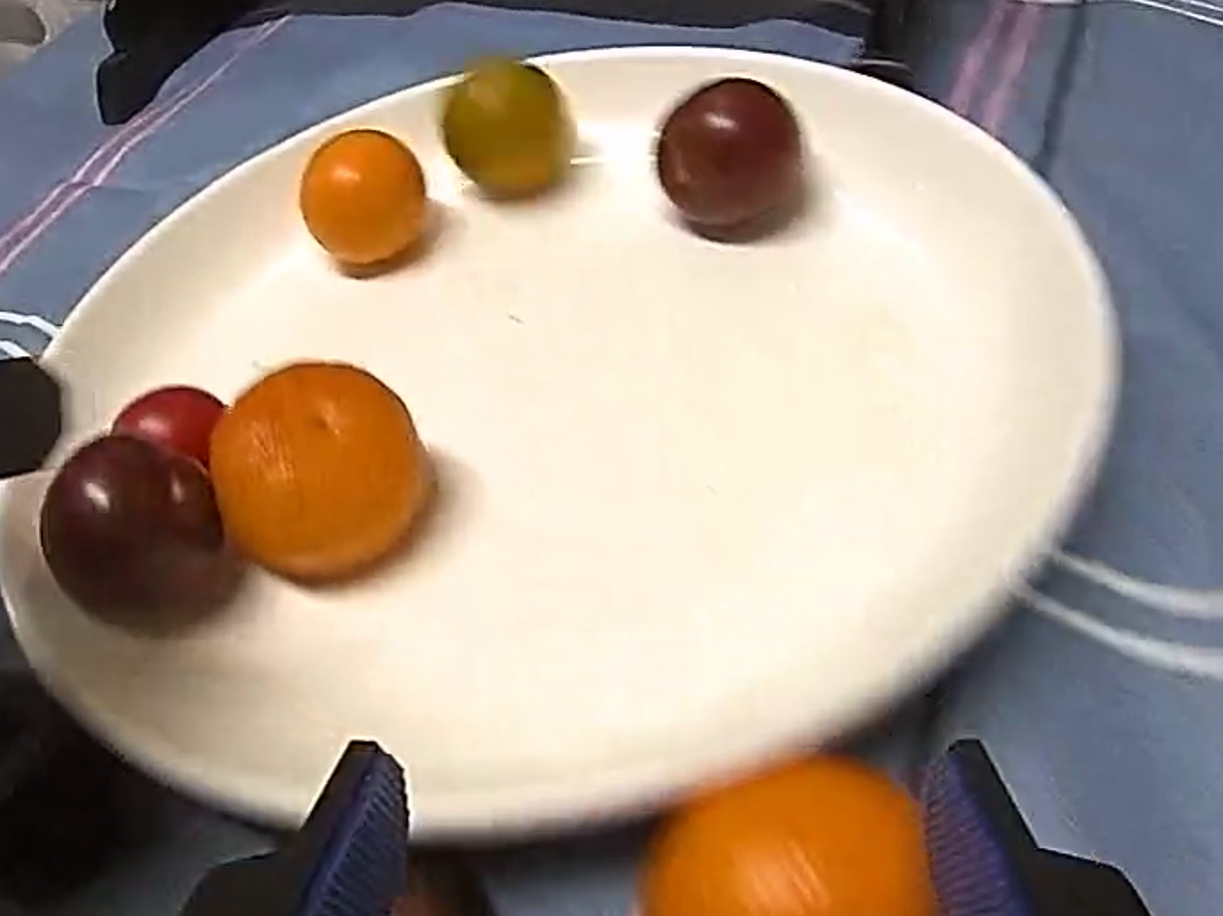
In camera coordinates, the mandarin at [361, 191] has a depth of 11 in.
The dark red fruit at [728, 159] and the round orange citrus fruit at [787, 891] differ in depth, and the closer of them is the round orange citrus fruit.
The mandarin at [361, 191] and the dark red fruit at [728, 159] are 4 in apart.
